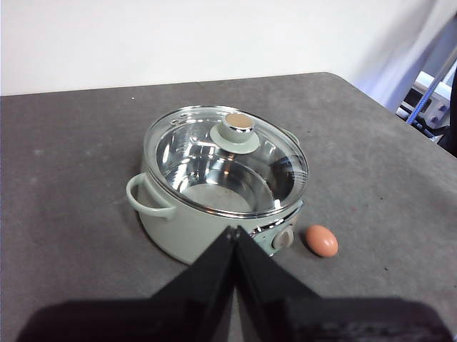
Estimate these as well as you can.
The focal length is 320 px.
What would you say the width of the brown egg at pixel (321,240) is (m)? I'd estimate 0.057 meters.
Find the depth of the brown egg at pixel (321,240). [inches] It's 20.5 inches away.
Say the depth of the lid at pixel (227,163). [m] Estimated at 0.563 meters.
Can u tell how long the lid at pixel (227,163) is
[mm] I'd guess 233 millimeters.
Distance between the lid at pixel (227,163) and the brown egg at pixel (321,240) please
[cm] Around 20.1 centimeters, point to point.
